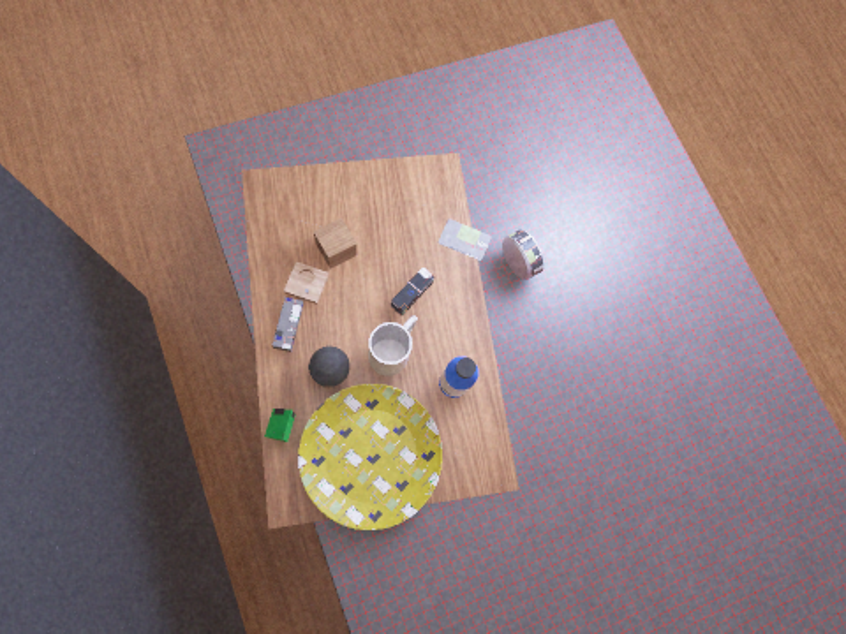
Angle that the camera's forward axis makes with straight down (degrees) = 17
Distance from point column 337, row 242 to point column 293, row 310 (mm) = 138
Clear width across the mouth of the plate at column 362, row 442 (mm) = 225
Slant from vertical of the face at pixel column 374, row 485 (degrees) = 90
